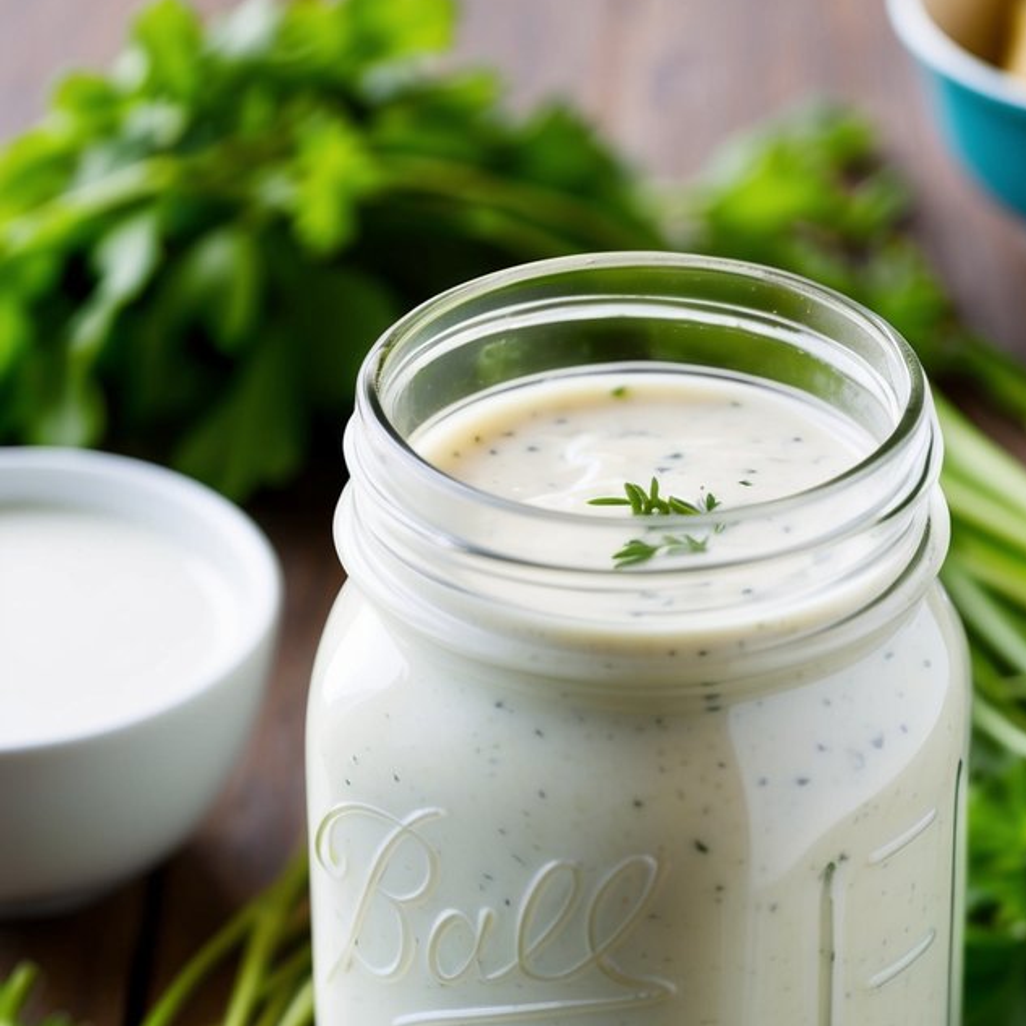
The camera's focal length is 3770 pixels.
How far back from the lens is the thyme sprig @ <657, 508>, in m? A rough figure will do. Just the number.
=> 0.44
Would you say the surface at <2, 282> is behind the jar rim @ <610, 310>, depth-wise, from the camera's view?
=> Yes.
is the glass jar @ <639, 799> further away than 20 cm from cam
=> Yes.
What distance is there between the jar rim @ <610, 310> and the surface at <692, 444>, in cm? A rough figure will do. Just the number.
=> 3
